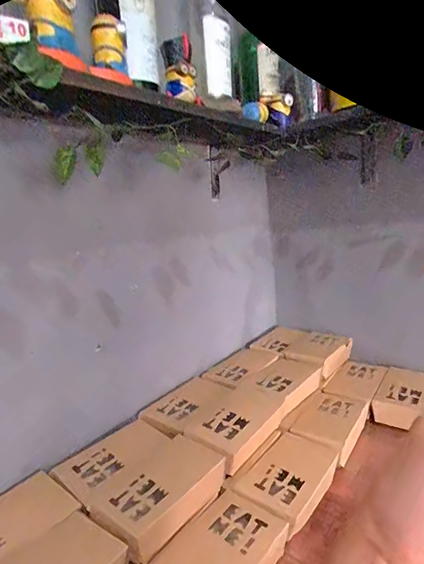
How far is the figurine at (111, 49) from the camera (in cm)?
43.2
